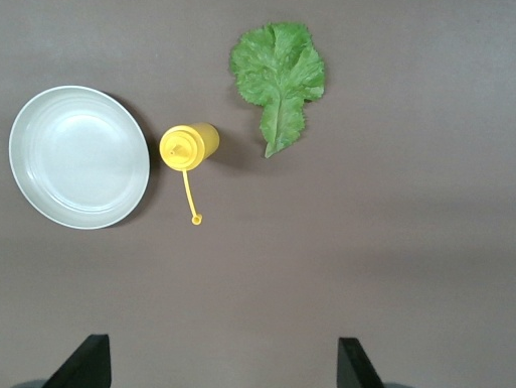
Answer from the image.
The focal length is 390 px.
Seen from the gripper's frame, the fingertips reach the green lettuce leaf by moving 0.043 meters to the right, 0.199 meters up and 0.358 meters forward.
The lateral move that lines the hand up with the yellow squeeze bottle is 0.054 meters to the left.
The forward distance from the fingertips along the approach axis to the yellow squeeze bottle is 0.239 meters.
